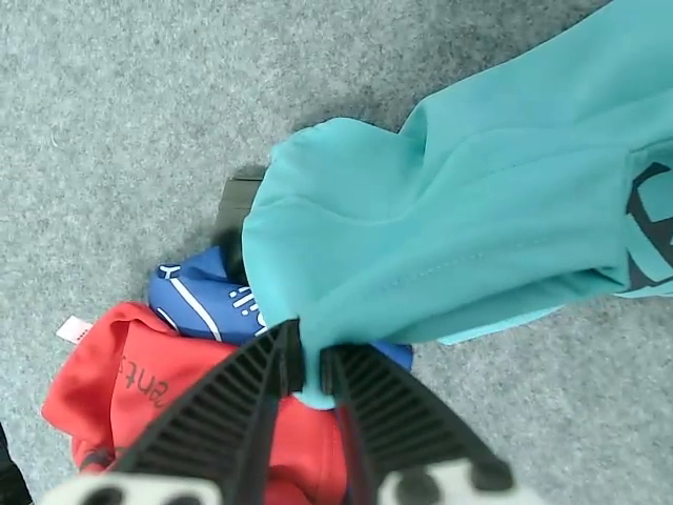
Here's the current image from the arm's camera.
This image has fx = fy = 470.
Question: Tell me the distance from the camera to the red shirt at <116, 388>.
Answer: Roughly 0.286 m.

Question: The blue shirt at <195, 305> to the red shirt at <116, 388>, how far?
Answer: It comes to 0.079 m.

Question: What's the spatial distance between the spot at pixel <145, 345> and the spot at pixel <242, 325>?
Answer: Just about 0.059 m.

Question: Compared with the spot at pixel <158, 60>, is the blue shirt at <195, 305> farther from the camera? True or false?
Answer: false

